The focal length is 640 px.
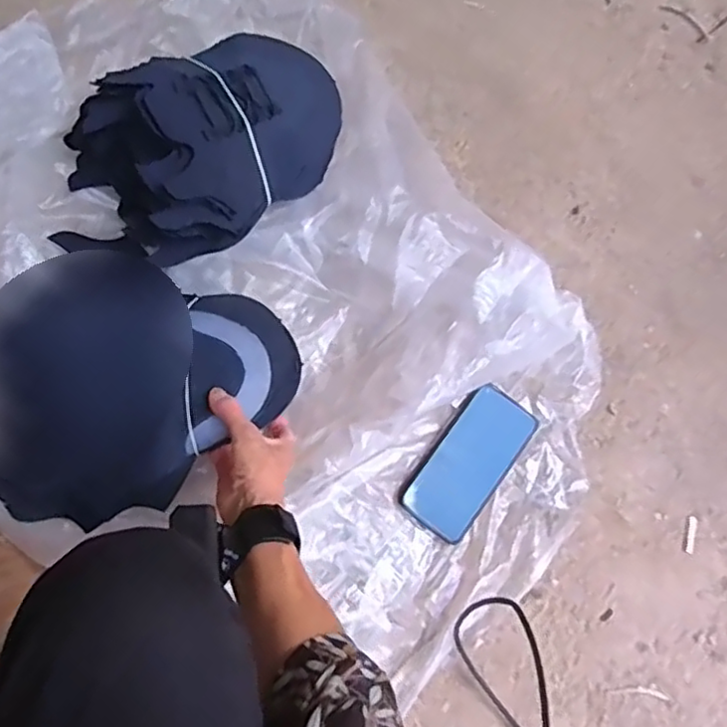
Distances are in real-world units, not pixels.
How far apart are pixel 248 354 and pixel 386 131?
307mm

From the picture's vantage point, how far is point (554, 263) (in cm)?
76.5

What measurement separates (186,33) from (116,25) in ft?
0.259

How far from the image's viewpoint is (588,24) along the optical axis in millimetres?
842

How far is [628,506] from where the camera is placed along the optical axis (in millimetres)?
713

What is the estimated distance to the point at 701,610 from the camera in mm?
704

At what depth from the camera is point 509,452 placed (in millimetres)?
700

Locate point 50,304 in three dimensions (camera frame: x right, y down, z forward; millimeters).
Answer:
(-326, -61, 630)

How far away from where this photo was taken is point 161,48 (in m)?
0.696

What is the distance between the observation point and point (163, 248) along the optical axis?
640 millimetres

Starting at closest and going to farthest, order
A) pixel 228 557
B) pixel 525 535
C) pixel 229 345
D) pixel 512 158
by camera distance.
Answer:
pixel 228 557 < pixel 229 345 < pixel 525 535 < pixel 512 158

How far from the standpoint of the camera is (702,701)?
0.683 meters

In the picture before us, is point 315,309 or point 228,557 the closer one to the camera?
point 228,557

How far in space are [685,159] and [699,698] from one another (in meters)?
0.589

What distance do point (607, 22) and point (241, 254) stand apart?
1.884ft

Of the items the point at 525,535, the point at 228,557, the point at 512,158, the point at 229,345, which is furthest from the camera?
the point at 512,158

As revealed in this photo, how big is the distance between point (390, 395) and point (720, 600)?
1.284 ft

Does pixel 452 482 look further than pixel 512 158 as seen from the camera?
No

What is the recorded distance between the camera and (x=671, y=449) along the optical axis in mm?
734

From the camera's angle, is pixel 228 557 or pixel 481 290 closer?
pixel 228 557

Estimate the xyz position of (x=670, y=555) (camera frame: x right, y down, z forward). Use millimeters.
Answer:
(307, 193, 710)

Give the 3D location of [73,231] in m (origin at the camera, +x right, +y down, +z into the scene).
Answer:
(-0.316, -0.144, 0.657)

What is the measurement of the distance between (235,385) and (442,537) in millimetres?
266
